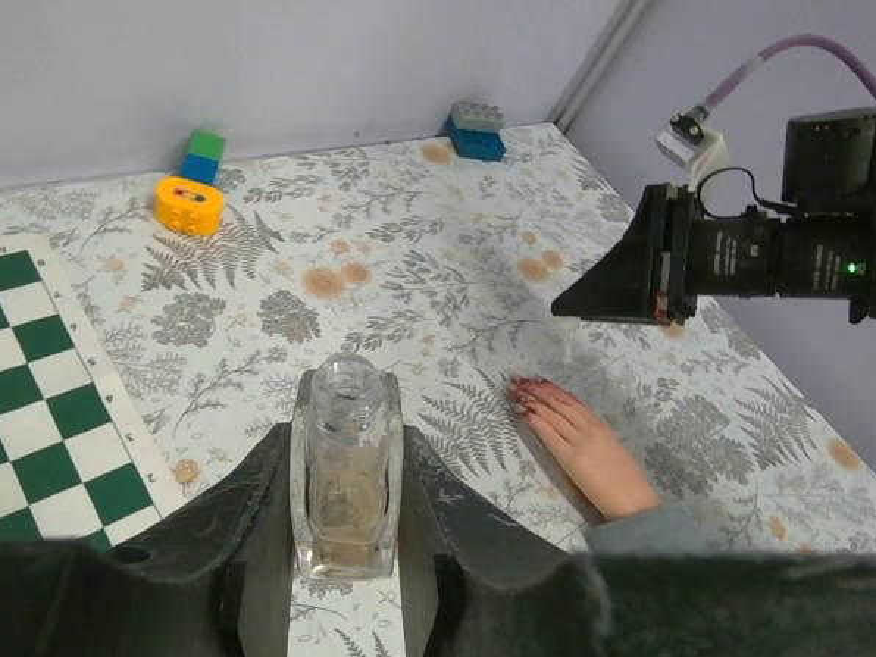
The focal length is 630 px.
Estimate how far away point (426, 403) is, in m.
0.579
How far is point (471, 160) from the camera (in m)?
0.822
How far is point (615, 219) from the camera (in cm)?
84.4
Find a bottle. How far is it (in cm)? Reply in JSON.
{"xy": [346, 459], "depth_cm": 11.5}
